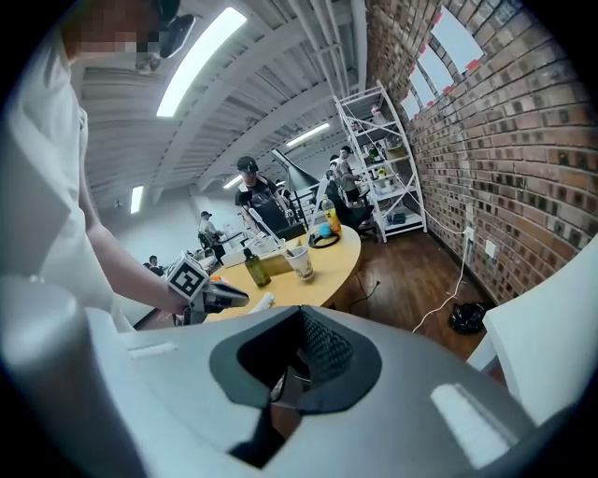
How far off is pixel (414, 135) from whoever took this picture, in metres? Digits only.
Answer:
1.05
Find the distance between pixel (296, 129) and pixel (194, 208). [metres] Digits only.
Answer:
4.08
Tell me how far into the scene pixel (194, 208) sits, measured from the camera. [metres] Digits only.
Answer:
4.01
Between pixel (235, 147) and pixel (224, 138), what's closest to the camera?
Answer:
pixel (224, 138)
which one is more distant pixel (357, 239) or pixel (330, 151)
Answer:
pixel (330, 151)
